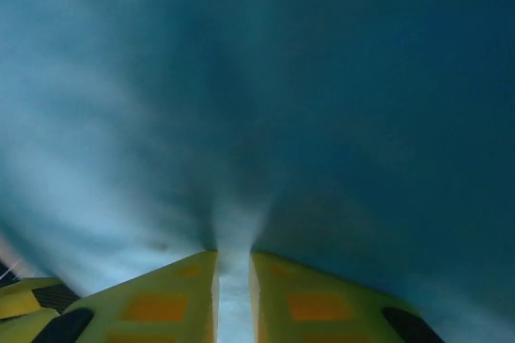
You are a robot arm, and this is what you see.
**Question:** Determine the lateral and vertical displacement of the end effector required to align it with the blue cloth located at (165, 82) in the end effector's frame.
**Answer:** left: 13 mm, up: 51 mm

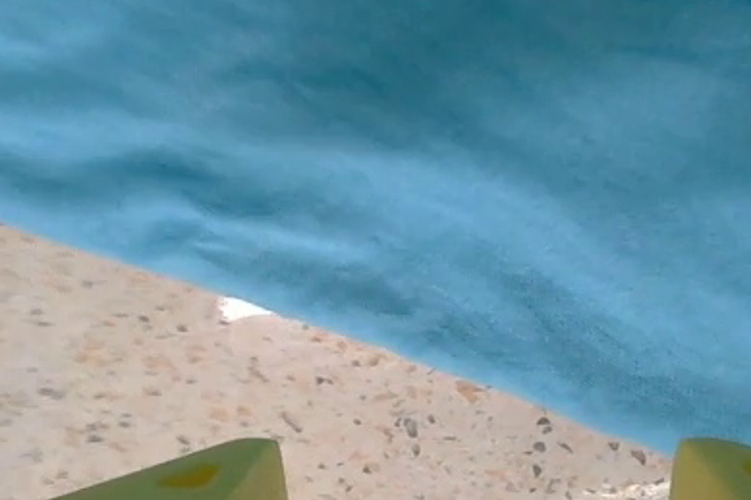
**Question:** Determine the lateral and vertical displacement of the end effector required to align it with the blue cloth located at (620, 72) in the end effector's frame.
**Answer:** right: 23 mm, up: 36 mm

